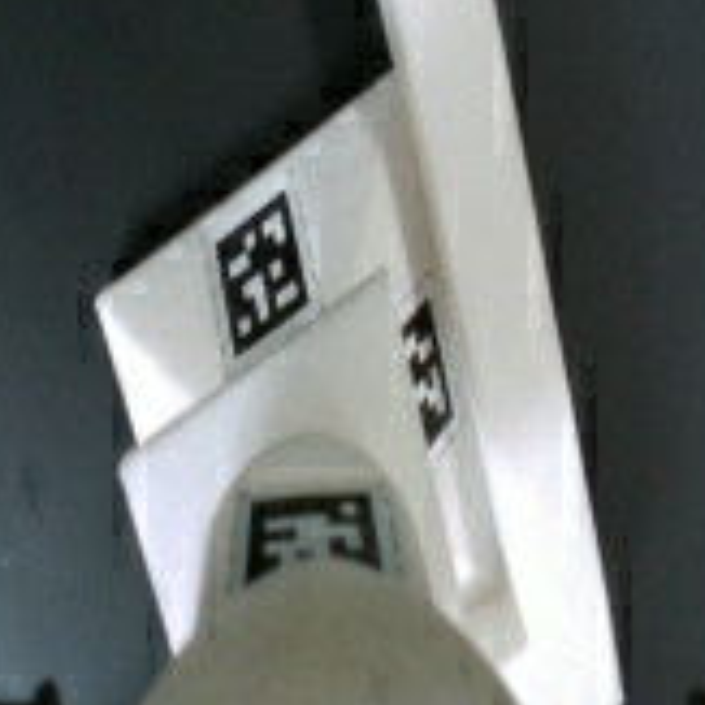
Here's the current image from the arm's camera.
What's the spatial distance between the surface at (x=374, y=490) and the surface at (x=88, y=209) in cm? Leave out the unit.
10.7
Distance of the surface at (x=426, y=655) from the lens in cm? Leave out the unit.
6.5
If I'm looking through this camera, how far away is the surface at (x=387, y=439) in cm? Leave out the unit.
13.1
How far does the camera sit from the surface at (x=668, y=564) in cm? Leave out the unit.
20.7
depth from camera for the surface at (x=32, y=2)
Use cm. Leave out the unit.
17.6
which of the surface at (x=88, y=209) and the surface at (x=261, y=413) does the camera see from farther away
surface at (x=88, y=209)
